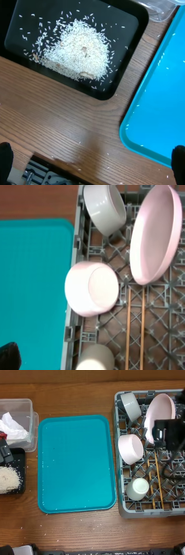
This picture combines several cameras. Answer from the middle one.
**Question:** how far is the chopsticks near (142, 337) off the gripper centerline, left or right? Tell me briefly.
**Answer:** Looks like 80 millimeters to the right.

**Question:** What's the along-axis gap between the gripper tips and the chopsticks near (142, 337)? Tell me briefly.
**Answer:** Approximately 259 millimeters.

